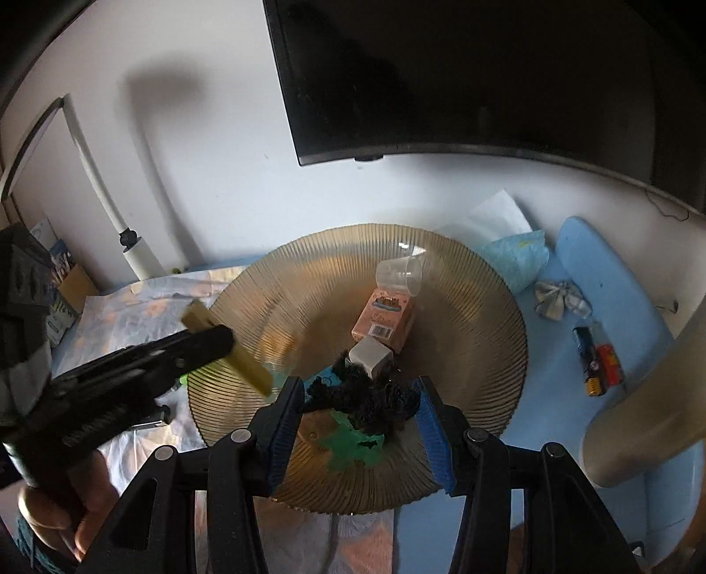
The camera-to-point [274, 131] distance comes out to twenty-eight centimetres.
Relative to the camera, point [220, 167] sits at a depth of thirty-two centimetres.
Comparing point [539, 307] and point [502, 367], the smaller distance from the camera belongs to point [502, 367].
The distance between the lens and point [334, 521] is sixteen centimetres.
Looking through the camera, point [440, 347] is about twenty-five centimetres away.
